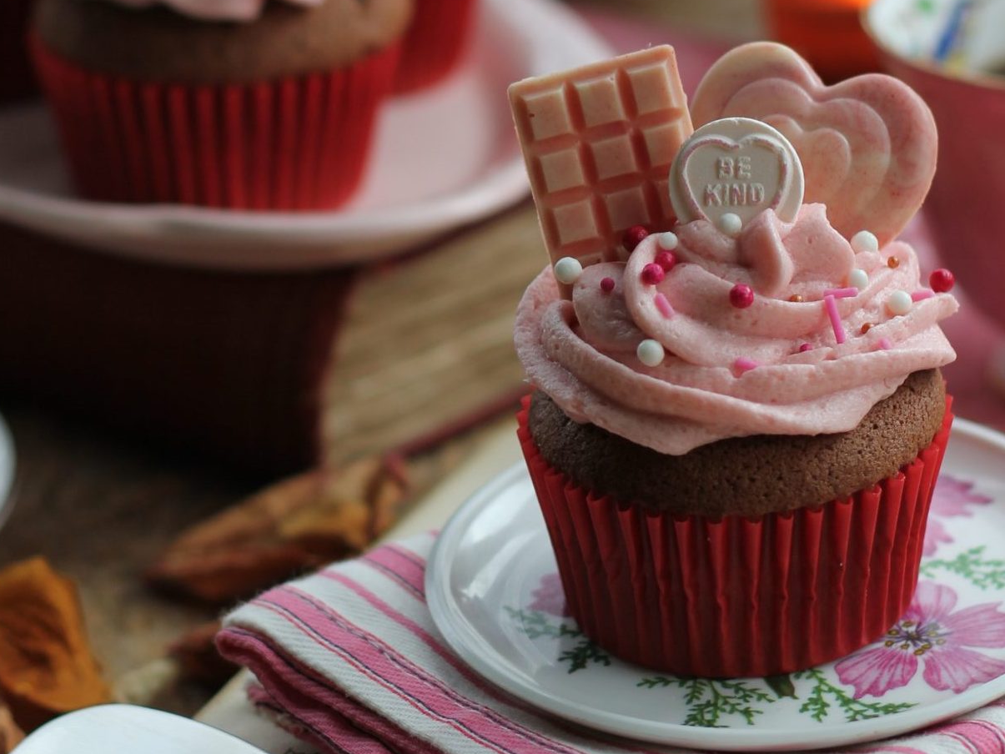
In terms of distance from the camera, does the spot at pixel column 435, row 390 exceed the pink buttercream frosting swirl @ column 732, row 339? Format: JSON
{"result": true}
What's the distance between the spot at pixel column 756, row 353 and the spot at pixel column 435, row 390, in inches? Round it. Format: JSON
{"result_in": 7}
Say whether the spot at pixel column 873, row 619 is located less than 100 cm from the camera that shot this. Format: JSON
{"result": true}
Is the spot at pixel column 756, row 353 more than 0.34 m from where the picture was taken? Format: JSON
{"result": true}
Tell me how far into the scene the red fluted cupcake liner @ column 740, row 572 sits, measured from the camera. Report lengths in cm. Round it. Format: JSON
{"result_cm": 48}
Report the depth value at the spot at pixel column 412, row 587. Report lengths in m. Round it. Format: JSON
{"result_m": 0.51}
